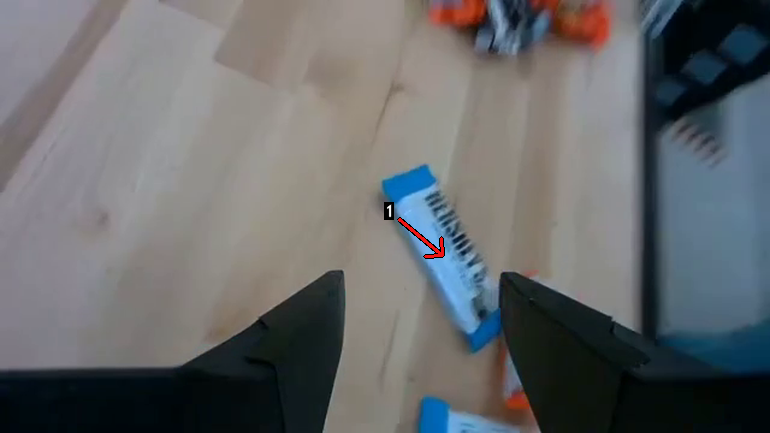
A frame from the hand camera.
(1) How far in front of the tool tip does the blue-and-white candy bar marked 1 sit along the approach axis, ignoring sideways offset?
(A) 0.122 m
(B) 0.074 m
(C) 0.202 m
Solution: (B) 0.074 m
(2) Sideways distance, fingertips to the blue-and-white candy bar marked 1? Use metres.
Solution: Right 0.015 m.
